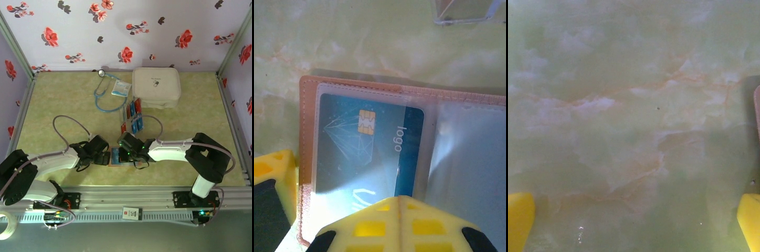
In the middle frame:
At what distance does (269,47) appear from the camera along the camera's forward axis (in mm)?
134

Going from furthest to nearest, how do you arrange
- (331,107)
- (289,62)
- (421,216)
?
(289,62) > (331,107) > (421,216)

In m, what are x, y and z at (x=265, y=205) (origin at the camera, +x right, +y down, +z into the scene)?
(-0.050, 0.035, 0.092)

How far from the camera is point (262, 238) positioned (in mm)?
96

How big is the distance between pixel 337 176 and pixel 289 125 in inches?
1.98

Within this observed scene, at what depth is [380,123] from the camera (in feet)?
0.302

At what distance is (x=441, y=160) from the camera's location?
8.3 cm

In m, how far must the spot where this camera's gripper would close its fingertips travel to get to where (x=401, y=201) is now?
0.011

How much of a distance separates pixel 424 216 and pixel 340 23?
0.328ft

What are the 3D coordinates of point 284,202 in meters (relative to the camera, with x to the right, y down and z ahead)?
(-0.046, 0.037, 0.102)

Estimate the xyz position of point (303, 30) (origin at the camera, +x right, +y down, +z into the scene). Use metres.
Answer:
(-0.044, -0.055, 0.120)

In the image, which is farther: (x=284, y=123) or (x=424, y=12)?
(x=284, y=123)

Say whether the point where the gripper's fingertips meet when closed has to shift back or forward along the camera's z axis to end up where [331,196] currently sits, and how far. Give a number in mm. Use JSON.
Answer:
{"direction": "forward", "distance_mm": 19}

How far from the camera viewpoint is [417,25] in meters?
0.089

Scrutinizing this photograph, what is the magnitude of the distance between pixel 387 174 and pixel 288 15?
109 mm

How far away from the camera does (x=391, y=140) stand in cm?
9.1

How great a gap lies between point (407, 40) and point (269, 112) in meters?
0.104

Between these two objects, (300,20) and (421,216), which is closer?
(421,216)

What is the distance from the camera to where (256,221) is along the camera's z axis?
0.091 metres

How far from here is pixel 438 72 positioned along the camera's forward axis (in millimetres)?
86

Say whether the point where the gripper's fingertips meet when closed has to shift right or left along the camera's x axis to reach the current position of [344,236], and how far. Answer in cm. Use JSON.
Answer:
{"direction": "left", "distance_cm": 1.9}

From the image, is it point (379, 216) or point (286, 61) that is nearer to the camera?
point (379, 216)

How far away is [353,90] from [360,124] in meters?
0.017

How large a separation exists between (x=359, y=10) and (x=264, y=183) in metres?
0.092

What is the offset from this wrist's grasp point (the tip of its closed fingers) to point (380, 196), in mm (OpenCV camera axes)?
(-8, -3, 4)

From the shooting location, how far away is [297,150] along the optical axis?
0.132m

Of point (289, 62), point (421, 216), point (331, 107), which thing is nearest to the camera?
point (421, 216)
